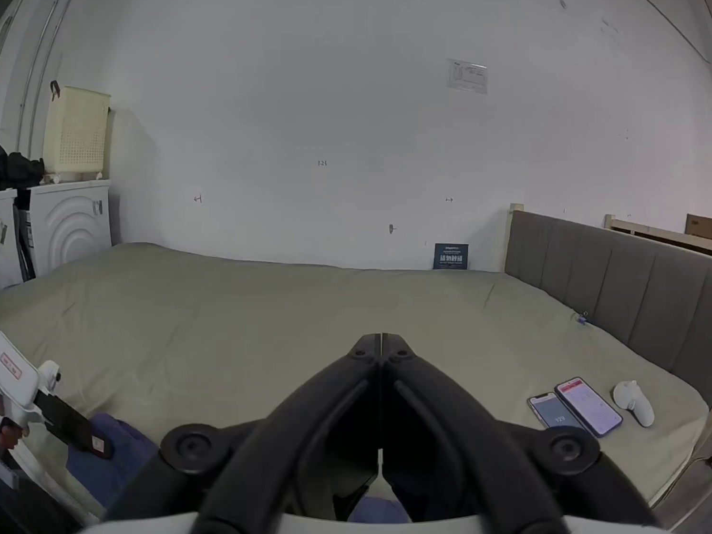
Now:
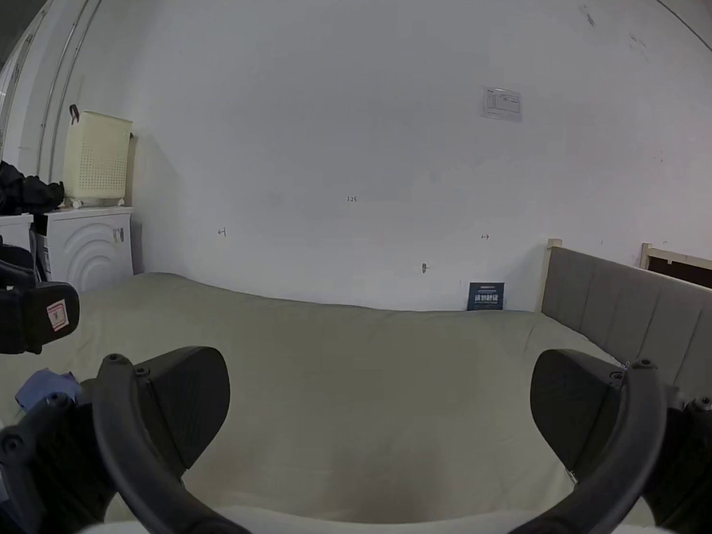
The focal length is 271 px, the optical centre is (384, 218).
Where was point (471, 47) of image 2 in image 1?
[441, 23]
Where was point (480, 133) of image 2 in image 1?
[445, 102]
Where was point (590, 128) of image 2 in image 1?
[554, 102]
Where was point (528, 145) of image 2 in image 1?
[491, 115]
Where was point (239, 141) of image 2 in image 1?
[214, 110]
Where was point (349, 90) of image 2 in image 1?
[321, 61]
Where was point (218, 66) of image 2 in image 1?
[195, 39]
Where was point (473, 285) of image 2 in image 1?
[438, 246]
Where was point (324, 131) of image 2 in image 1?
[296, 99]
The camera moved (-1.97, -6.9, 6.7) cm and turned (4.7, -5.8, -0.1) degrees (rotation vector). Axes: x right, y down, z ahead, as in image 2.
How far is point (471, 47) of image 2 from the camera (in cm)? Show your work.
In image 1: (441, 23)
Lens distortion: too large to triangulate
Depth ≈ 113.4 cm
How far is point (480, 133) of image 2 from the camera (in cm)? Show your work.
In image 1: (445, 102)
Lens distortion: too large to triangulate
Depth ≈ 115.8 cm
